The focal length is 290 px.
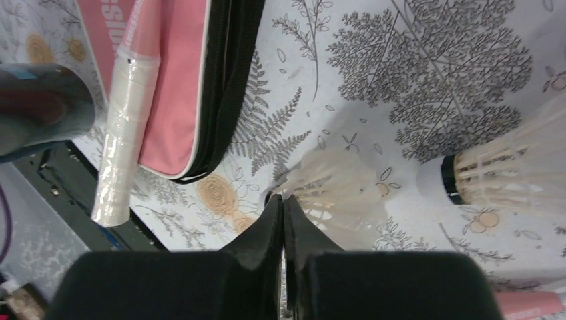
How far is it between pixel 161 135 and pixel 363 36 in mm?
152

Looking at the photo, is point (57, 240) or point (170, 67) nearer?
point (170, 67)

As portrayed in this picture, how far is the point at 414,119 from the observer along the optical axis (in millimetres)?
159

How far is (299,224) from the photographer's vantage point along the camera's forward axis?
0.098 m

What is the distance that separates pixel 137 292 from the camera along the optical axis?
0.100ft

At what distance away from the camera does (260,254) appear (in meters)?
0.073

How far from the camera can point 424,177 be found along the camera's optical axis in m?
0.155

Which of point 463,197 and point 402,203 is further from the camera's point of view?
point 402,203

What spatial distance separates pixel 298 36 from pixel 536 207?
0.463 feet

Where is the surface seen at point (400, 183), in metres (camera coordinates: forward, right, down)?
(0.177, 0.071, 0.012)

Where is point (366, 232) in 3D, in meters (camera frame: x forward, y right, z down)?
(0.197, 0.055, 0.047)

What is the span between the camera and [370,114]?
16.8cm

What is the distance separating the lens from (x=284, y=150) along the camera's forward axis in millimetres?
201

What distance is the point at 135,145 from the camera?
21.7 cm

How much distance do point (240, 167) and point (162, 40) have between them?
101 mm

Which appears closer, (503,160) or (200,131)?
(503,160)

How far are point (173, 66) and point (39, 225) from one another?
39.7 centimetres

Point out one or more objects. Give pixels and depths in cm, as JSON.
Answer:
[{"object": "floral mat", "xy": [434, 80], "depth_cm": 14.8}]
